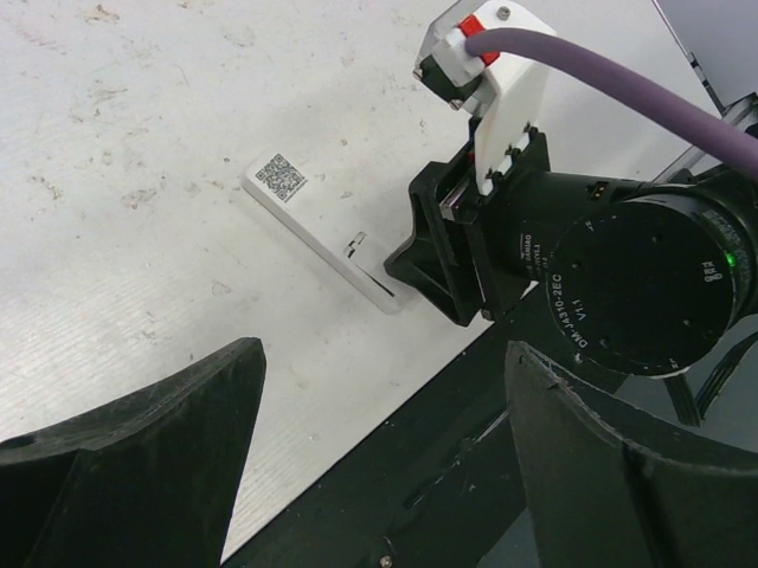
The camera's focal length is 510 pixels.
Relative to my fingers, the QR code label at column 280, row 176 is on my left.
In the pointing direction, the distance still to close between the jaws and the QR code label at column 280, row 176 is 20.9 centimeters.
